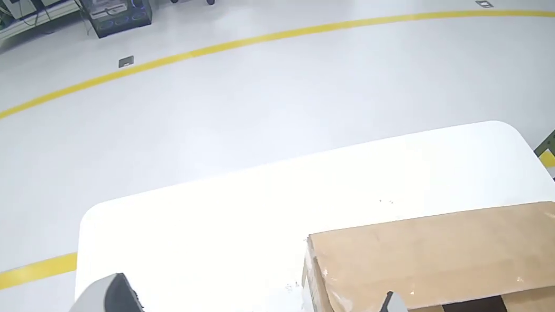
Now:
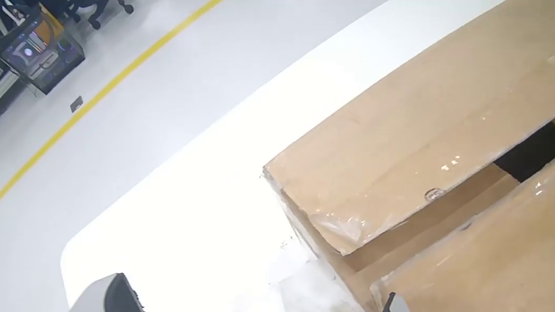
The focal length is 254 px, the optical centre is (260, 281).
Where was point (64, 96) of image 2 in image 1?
[116, 48]
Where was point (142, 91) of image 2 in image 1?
[194, 80]
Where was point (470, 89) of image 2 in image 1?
[451, 252]
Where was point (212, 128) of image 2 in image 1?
[261, 168]
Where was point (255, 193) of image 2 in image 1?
[278, 237]
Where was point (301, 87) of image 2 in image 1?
[341, 170]
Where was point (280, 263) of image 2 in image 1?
[279, 300]
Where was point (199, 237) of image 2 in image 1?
[220, 253]
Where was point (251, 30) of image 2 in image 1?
[311, 75]
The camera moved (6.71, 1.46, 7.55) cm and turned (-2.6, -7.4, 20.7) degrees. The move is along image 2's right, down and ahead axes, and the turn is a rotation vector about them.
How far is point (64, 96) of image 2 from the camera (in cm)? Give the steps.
Same point in image 1: (116, 48)
Lens distortion: too large to triangulate
Depth ≈ 178.4 cm
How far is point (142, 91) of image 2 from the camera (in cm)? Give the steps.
Same point in image 1: (194, 80)
Lens distortion: too large to triangulate
Depth ≈ 149.9 cm
